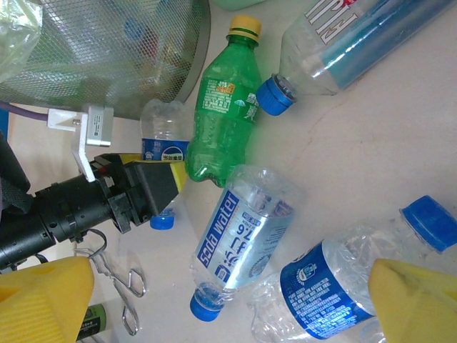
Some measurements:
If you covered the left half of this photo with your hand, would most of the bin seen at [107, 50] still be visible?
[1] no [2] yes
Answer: [1]
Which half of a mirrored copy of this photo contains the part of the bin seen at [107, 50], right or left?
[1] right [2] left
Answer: [1]
